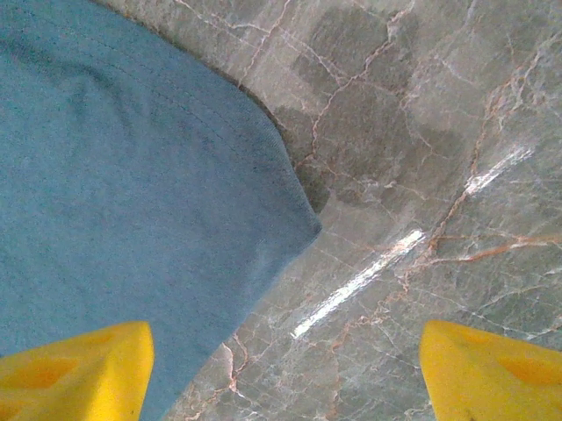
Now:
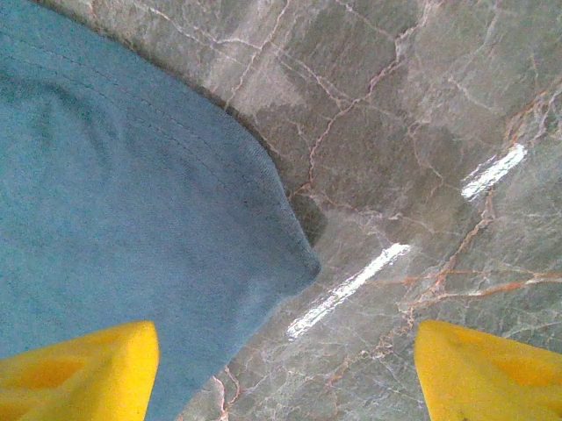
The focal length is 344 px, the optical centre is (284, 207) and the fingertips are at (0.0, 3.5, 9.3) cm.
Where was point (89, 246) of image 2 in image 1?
[113, 215]
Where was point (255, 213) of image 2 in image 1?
[264, 178]
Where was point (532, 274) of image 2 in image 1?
[516, 239]
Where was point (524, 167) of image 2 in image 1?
[505, 137]
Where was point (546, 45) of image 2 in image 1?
[520, 24]
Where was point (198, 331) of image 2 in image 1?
[209, 298]
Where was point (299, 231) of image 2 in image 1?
[302, 195]
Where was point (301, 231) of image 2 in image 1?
[304, 195]
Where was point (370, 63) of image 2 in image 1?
[365, 44]
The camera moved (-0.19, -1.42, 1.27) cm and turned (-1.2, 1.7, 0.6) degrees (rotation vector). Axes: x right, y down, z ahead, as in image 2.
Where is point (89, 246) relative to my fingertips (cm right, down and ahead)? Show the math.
Same point in image 1: (113, 215)
Lens distortion: small
Corrected for the turn = (113, 215) rotated by (1.2, -1.7, -0.6) degrees = (100, 210)
Parallax in y = 210 - 246 = -36 px
Pixels from centre = 210 - 207 = 3 px
Depth = (focal length · move down - pixels from centre · move ahead) / parallax = (344 · (-1.42) - 3 · 1.27) / (-36) = (-488.48 - 3.81) / (-36) = -492.29 / (-36) = 13.7 cm
Right of the camera = (x - centre x) · depth / focal length = (89 - 284) · 13.7 / 344 = -7.8 cm
Down from the camera = (y - centre y) · depth / focal length = (246 - 207) · 13.7 / 344 = 1.6 cm
From the fingertips = (right, down, depth) - fingertips = (-7.8, 1.6, 13.7) - (0.0, 3.5, 9.3) = (-7.8, -1.9, 4.4) cm
Is that point where the fingertips would close? no
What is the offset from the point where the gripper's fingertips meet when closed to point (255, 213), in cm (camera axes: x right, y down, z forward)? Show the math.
Same point in image 1: (264, 178)
Lens distortion: small
Corrected for the turn = (264, 178) rotated by (1.2, -1.7, -0.6) degrees = (253, 171)
Parallax in y = 171 - 213 = -42 px
Pixels from centre = 171 - 207 = -36 px
Depth = (focal length · move down - pixels from centre · move ahead) / parallax = (344 · (-1.42) - (-36) · 1.27) / (-42) = (-488.48 - (-45.72)) / (-42) = -442.76 / (-42) = 10.5 cm
Right of the camera = (x - centre x) · depth / focal length = (255 - 284) · 10.5 / 344 = -0.9 cm
Down from the camera = (y - centre y) · depth / focal length = (213 - 207) · 10.5 / 344 = 0.2 cm
From the fingertips = (right, down, depth) - fingertips = (-0.9, 0.2, 10.5) - (0.0, 3.5, 9.3) = (-0.9, -3.3, 1.2) cm
Is that point where the fingertips would close? no
